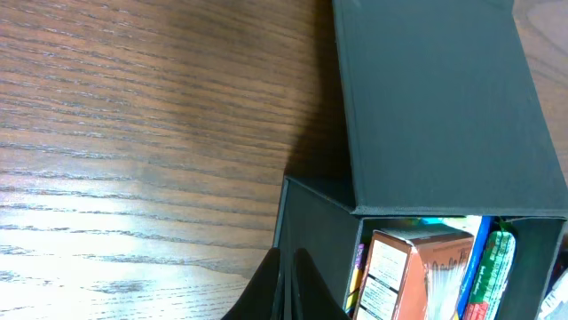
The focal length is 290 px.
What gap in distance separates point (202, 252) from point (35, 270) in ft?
0.287

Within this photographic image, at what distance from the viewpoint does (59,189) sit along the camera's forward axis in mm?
151

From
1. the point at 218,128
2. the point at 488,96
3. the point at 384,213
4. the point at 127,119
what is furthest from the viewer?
the point at 488,96

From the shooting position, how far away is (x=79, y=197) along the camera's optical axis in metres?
0.155

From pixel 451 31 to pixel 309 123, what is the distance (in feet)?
0.396

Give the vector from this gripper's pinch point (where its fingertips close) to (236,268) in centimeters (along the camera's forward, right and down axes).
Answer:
(10.6, -3.4, 4.1)

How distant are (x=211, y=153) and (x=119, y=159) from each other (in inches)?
2.00

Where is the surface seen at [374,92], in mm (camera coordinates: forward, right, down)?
(152, 47, -36)

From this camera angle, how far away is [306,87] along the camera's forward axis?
0.646 ft

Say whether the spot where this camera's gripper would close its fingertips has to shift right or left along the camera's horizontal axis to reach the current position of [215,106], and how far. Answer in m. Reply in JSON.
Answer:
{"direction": "left", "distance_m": 0.042}

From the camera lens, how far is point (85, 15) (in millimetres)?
142

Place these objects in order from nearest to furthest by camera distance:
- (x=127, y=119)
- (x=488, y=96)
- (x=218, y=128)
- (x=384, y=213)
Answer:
1. (x=384, y=213)
2. (x=127, y=119)
3. (x=218, y=128)
4. (x=488, y=96)

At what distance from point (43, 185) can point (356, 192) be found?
0.159 m

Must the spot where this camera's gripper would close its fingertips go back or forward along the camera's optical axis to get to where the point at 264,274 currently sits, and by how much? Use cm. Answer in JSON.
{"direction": "back", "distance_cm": 2.2}

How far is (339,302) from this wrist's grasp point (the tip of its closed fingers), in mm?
70

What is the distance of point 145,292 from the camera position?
0.179 metres

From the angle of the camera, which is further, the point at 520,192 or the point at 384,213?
the point at 520,192

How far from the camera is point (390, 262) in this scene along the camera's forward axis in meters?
0.145

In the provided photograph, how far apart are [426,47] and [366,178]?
0.362 feet

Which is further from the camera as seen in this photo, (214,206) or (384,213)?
(214,206)

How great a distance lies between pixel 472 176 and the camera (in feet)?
0.540

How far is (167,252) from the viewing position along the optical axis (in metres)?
0.180

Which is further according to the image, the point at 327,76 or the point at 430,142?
the point at 327,76

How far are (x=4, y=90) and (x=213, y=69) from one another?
99 mm

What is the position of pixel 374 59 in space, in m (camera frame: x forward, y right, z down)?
(0.159, 0.049, -0.056)

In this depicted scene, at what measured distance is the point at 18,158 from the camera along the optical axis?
0.142 metres

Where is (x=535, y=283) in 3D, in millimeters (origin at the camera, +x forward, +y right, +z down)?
(219, 192, 94)
